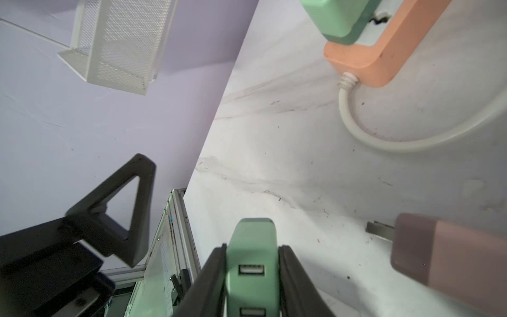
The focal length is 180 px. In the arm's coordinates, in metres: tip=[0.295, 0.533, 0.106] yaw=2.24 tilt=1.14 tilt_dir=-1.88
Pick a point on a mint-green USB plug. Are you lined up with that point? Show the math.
Mint-green USB plug: at (253, 233)
Where the gripper would land if lowered vertically: (251, 256)
Error right in the picture ≈ 0.003 m
Error up in the picture ≈ 0.012 m
Picture right, in the arm's axes = (cos(yaw), sin(yaw)) = (cos(2.24), sin(2.24)) = (-0.620, 0.784)
Picture up, in the arm's axes = (-sin(yaw), cos(yaw)) = (-0.784, -0.620)
Move = error right × picture right + error up × picture up = 0.003 × (-0.620, 0.784) + 0.012 × (-0.784, -0.620) = (-0.011, -0.005) m
Target = tip + move = (0.295, 0.533) + (-0.011, -0.005) = (0.284, 0.528) m
Length of the move = √((-0.011)² + (-0.005)²) = 0.012 m
Lined up (within 0.02 m)? 0.012 < 0.02, so yes
